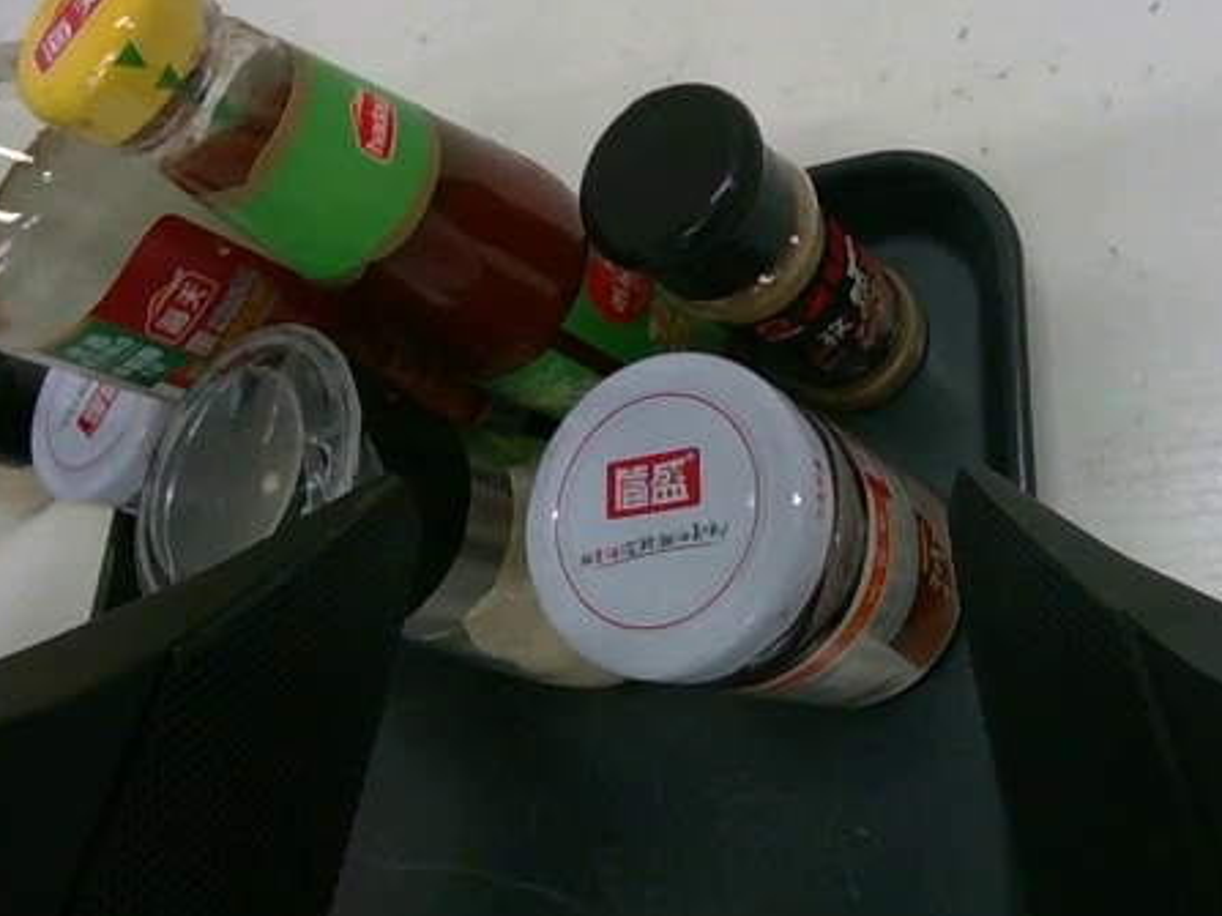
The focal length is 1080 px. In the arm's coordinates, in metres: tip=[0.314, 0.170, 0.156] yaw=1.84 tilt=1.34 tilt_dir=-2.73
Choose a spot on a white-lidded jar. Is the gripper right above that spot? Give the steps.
White-lidded jar: pixel (720, 542)
Spot straight below the gripper: (836, 568)
Offset right in the picture ≈ -0.017 m
Offset up in the picture ≈ 0.004 m
Picture right, in the arm's axes = (cos(yaw), sin(yaw)) = (cos(1.84), sin(1.84)) = (-0.266, 0.964)
Picture up, in the arm's axes = (-sin(yaw), cos(yaw)) = (-0.964, -0.266)
Move = offset right × picture right + offset up × picture up = -0.017 × (-0.266, 0.964) + 0.004 × (-0.964, -0.266) = (0.001, -0.017) m
Goal = tip + move = (0.314, 0.170) + (0.001, -0.017) = (0.315, 0.153) m
Distance to move = √(0.001² + (-0.017)²) = 0.017 m
Lined up (within 0.02 m)? 0.017 < 0.02, so yes
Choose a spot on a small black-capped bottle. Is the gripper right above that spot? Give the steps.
Small black-capped bottle: pixel (695, 206)
Spot straight below the gripper: (836, 568)
Offset right in the picture ≈ -0.015 m
Offset up in the picture ≈ 0.066 m
Picture right, in the arm's axes = (cos(yaw), sin(yaw)) = (cos(1.84), sin(1.84)) = (-0.266, 0.964)
Picture up, in the arm's axes = (-sin(yaw), cos(yaw)) = (-0.964, -0.266)
Move = offset right × picture right + offset up × picture up = -0.015 × (-0.266, 0.964) + 0.066 × (-0.964, -0.266) = (-0.060, -0.032) m
Goal = tip + move = (0.314, 0.170) + (-0.060, -0.032) = (0.254, 0.138) m
Distance to move = √((-0.060)² + (-0.032)²) = 0.068 m
Lined up (within 0.02 m)? 0.068 ≥ 0.02, so no
